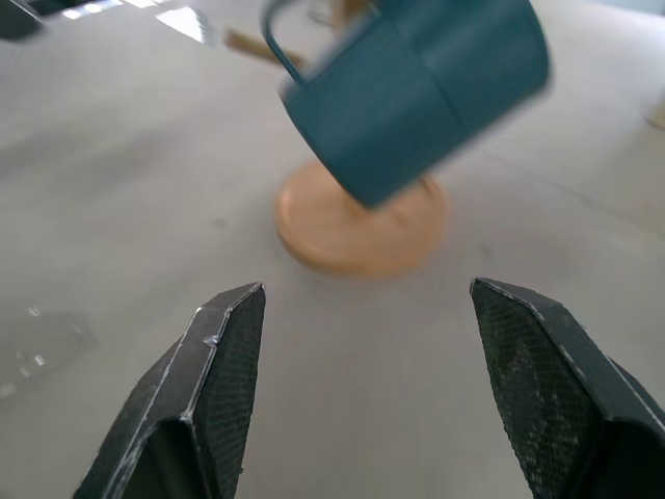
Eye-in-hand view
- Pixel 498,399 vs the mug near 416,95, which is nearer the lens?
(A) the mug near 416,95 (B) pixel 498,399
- (B) pixel 498,399
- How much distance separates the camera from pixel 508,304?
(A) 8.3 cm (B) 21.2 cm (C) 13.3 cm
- (A) 8.3 cm
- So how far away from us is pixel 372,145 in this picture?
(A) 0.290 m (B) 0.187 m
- (B) 0.187 m
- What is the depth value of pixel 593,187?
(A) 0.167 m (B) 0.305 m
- (B) 0.305 m
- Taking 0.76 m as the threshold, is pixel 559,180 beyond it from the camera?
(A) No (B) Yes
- (A) No
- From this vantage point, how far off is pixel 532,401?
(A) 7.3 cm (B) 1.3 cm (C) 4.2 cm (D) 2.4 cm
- (A) 7.3 cm
